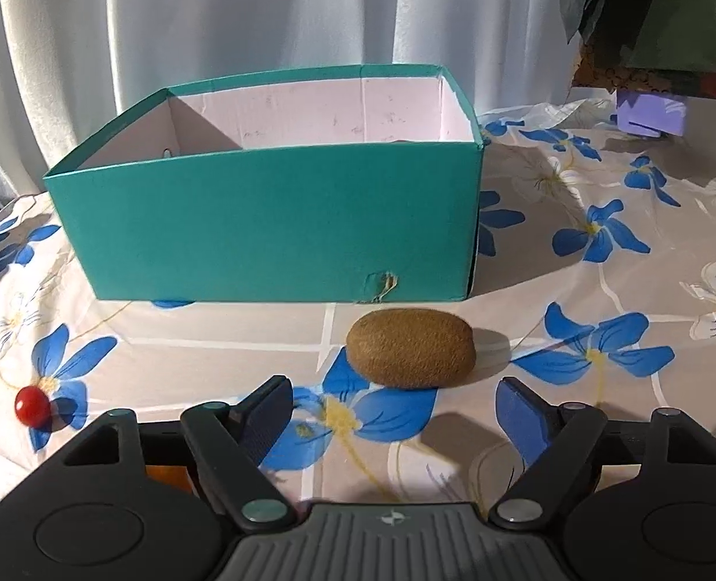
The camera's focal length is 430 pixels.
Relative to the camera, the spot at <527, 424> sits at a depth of 9.7 centimeters.
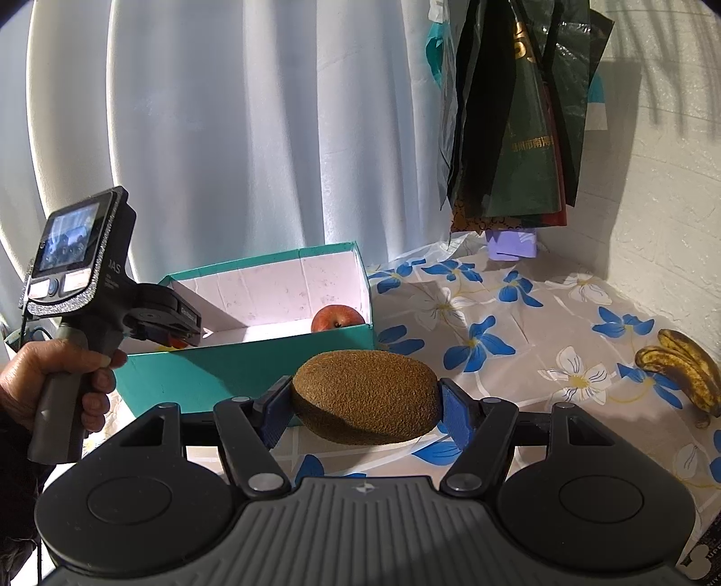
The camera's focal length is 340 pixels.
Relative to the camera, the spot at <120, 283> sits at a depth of 17.1 centimeters.
